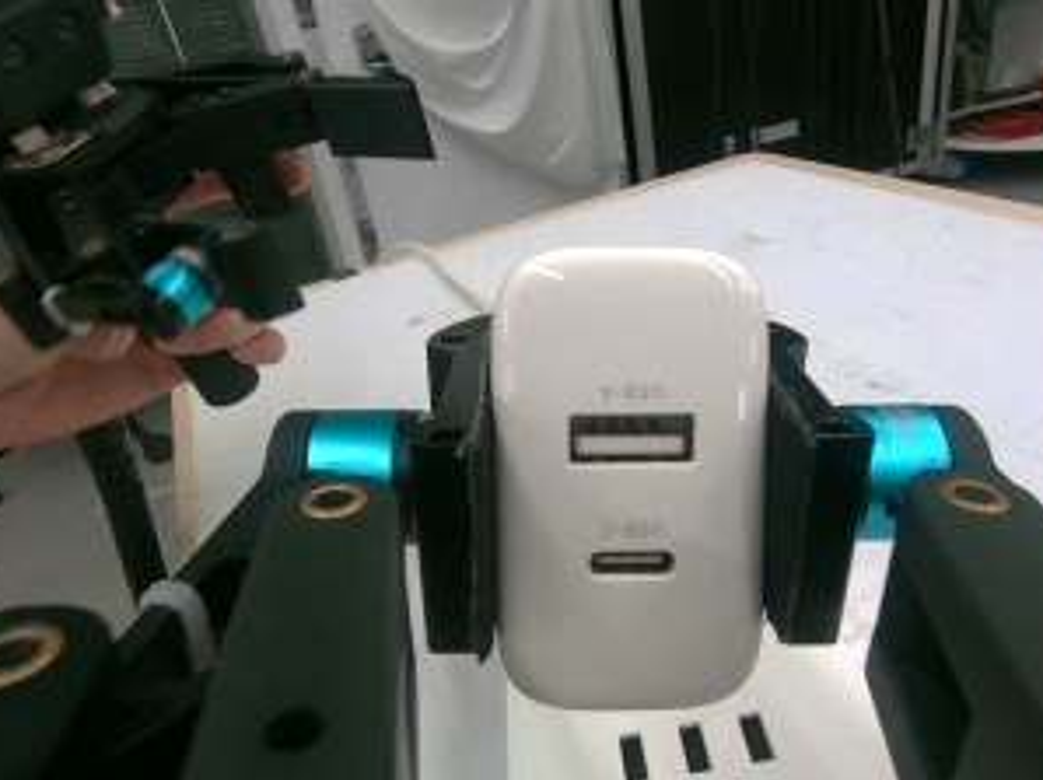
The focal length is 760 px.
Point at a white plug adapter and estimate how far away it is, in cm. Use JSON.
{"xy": [628, 358], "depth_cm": 9.1}
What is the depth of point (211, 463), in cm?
38.1
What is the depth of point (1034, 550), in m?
0.067
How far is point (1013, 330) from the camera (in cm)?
36.2
